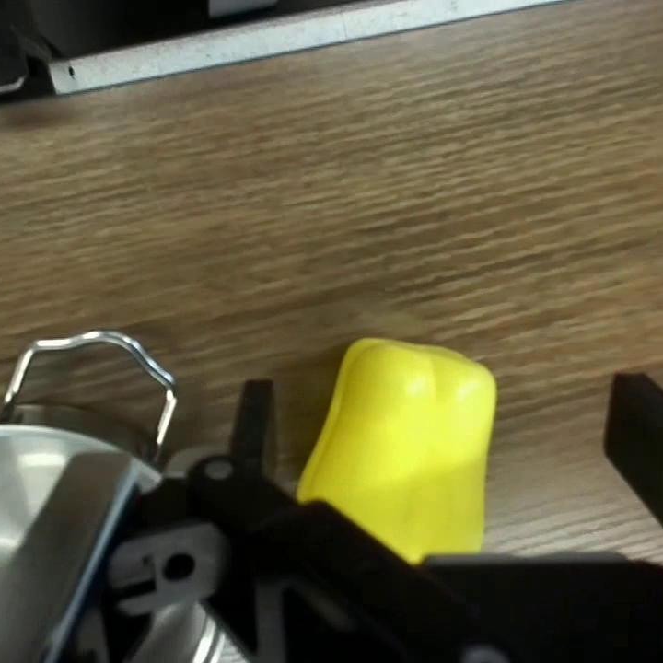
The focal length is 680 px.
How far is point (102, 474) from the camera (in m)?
0.11
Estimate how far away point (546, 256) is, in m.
0.20
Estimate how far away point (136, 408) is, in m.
0.19
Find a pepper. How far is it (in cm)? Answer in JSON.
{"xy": [417, 432], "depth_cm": 16.1}
